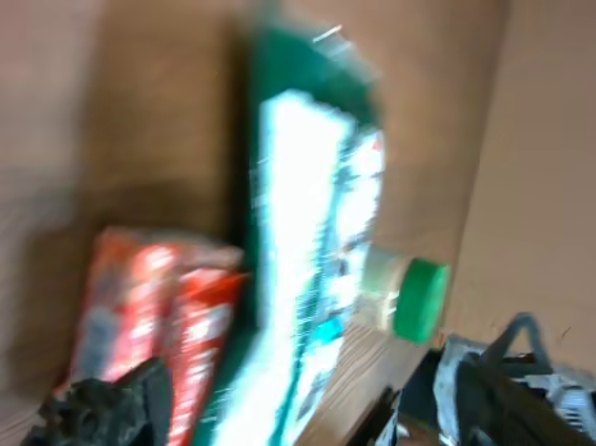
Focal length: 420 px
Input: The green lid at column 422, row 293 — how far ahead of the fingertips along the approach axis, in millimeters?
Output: 181 mm
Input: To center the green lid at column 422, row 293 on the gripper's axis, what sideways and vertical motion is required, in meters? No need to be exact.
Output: 0.08 m to the right; 0.10 m down
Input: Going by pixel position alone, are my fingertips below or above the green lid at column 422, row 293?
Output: below
